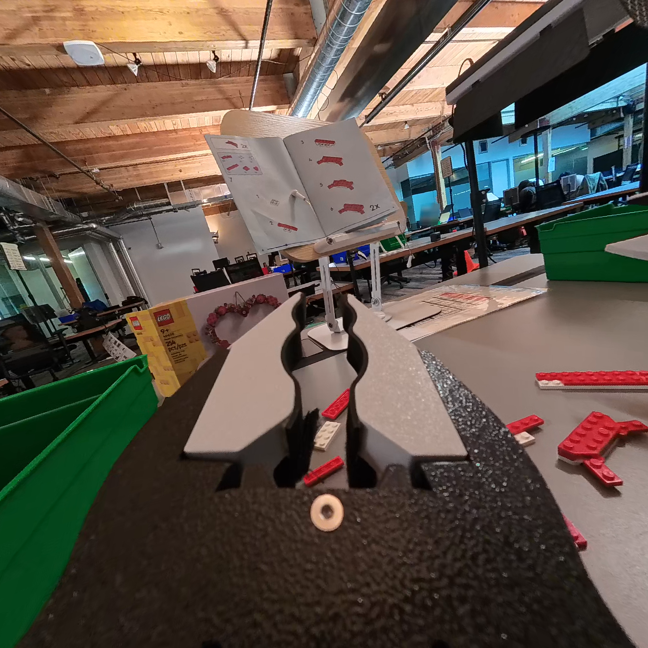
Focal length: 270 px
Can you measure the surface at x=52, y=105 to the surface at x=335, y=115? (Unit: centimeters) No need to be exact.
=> 350 centimeters
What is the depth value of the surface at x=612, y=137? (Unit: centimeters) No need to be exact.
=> 496 centimeters
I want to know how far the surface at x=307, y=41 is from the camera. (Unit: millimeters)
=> 2949 millimeters
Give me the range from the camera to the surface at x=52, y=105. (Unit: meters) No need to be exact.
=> 3.20 meters
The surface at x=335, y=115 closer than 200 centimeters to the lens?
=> No
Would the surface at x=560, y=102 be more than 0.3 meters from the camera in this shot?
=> Yes
